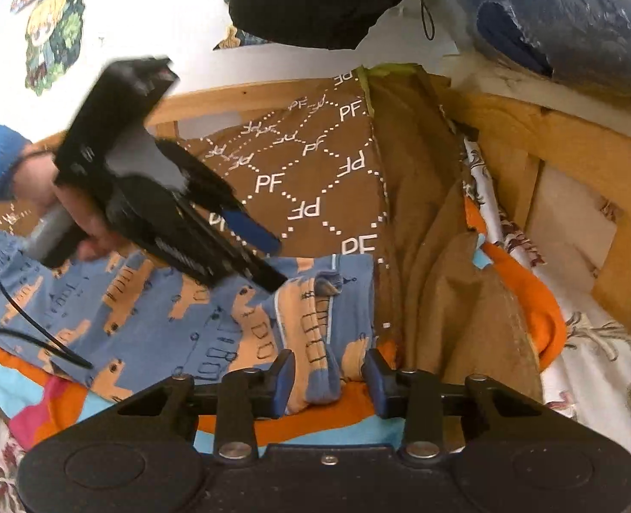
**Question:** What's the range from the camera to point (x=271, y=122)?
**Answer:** around 53.0 cm

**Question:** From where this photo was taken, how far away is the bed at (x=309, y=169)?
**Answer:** around 37.0 cm

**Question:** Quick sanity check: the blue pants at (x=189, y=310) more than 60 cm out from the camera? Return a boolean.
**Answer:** false

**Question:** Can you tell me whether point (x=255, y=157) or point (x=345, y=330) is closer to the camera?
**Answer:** point (x=345, y=330)

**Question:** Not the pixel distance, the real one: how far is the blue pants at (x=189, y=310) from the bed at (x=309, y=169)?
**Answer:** around 20.8 cm

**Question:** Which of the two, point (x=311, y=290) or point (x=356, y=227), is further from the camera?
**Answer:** point (x=356, y=227)

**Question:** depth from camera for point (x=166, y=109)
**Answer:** around 58.1 cm

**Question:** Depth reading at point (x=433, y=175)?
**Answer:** around 31.9 cm

